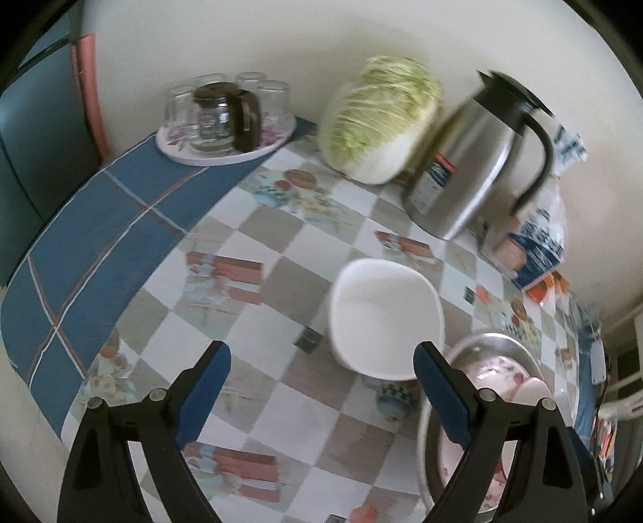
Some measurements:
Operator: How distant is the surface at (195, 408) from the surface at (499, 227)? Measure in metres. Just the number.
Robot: 0.45
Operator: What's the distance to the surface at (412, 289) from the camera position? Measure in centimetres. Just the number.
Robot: 24
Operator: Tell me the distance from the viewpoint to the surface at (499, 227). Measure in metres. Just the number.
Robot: 0.33
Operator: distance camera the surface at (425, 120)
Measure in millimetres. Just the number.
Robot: 251
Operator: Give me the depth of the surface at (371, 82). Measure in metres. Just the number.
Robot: 0.23
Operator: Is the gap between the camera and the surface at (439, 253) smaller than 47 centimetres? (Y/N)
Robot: Y
